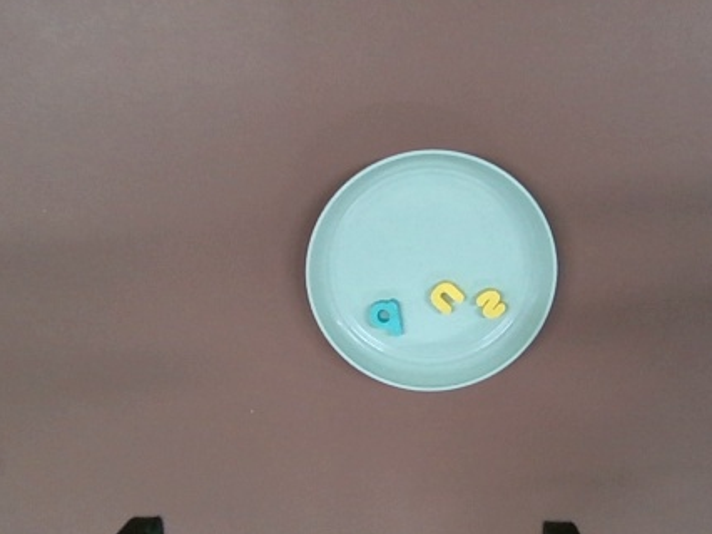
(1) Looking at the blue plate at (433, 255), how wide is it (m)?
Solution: Just about 0.198 meters.
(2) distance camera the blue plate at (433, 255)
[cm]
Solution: It's roughly 53.0 centimeters from the lens.
